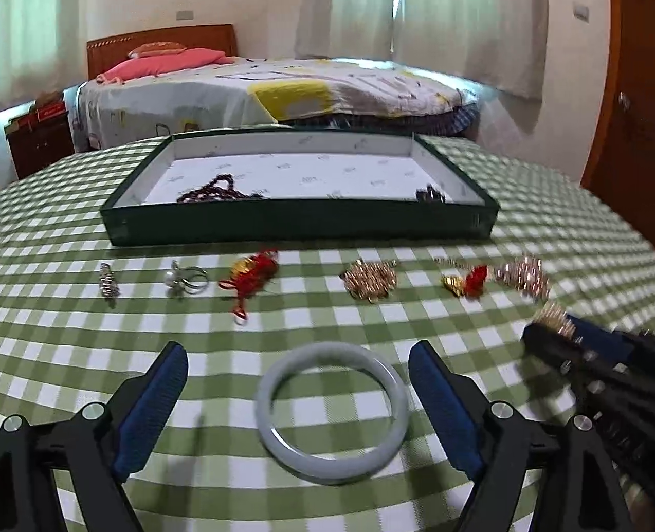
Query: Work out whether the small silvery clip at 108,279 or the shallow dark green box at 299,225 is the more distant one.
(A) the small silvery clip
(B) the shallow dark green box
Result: (B)
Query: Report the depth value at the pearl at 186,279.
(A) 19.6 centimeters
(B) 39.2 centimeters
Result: (A)
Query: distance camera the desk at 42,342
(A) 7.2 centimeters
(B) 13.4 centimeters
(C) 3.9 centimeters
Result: (B)
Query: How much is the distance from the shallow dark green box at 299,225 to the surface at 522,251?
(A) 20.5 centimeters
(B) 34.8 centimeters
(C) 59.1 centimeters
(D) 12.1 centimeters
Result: (A)
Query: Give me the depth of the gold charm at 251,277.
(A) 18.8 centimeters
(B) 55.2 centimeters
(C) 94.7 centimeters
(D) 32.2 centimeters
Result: (A)
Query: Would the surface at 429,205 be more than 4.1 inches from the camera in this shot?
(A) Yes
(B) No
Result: (A)
